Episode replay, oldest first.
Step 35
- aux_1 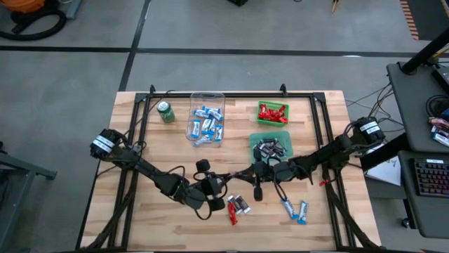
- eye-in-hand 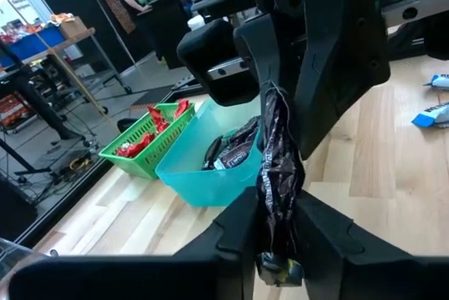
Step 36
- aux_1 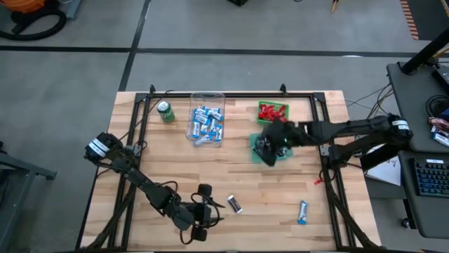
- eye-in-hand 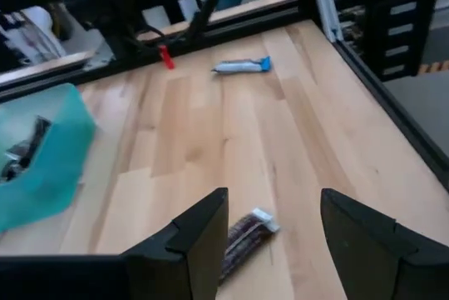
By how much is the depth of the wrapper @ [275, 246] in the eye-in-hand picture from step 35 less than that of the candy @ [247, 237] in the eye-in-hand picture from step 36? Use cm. 13 cm
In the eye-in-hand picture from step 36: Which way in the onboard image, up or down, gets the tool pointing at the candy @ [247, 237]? down
